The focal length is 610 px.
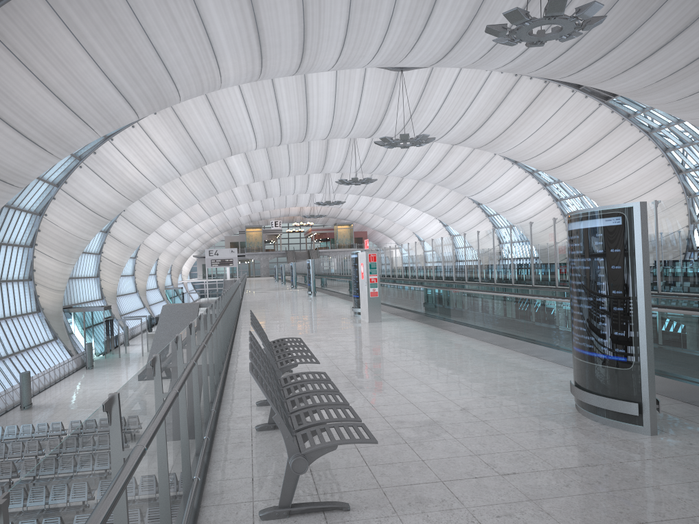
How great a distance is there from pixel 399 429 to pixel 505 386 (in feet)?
6.84

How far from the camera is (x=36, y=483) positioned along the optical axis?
1.34 m

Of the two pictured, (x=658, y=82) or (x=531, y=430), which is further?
(x=658, y=82)

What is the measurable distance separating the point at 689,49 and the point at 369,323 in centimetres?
2368

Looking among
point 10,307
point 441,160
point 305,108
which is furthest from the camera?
point 441,160

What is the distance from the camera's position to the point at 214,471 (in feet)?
14.7

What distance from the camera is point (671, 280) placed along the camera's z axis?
8.41 m

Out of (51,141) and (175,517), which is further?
(51,141)

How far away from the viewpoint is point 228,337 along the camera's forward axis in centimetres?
1255

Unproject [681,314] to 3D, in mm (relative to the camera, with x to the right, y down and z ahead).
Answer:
(3306, 520, 6059)

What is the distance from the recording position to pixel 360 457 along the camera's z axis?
4.66 m

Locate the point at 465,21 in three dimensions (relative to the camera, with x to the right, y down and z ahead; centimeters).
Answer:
(521, -1081, 2739)

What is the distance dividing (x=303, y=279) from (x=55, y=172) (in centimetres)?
1893

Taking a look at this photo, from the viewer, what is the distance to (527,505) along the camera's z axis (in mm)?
3619

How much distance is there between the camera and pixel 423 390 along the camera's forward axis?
700 cm

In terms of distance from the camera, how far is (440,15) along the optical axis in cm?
2679

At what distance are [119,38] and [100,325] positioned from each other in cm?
3024

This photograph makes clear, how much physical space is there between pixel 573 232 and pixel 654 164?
4667cm

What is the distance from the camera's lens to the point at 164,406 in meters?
2.63

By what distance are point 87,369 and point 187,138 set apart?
17485 millimetres

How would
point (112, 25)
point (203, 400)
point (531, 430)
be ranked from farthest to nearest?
point (112, 25) → point (203, 400) → point (531, 430)

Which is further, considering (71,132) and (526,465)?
(71,132)

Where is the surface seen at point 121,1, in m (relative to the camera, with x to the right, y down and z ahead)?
(-8.15, -9.31, 21.81)
